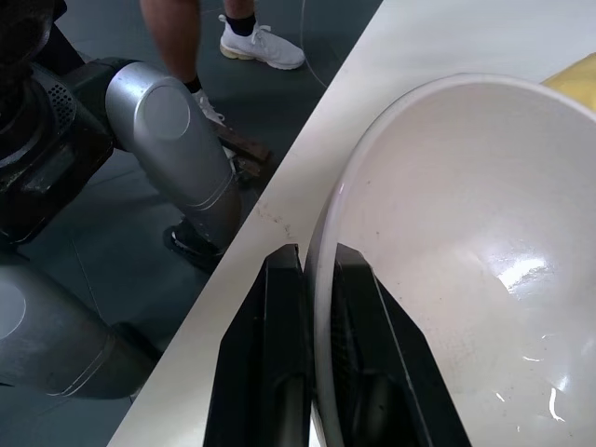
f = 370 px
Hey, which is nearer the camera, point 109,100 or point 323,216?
Point 323,216.
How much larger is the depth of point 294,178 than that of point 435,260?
18.2 centimetres.
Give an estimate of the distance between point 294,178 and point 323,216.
23.7 centimetres.
